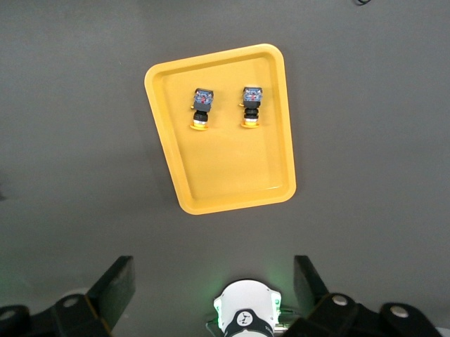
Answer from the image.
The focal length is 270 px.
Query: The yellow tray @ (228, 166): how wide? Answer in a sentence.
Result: The yellow tray @ (228, 166) has a width of 0.265 metres.
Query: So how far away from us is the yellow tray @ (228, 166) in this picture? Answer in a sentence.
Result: Relative to the camera, the yellow tray @ (228, 166) sits at a depth of 0.614 metres.
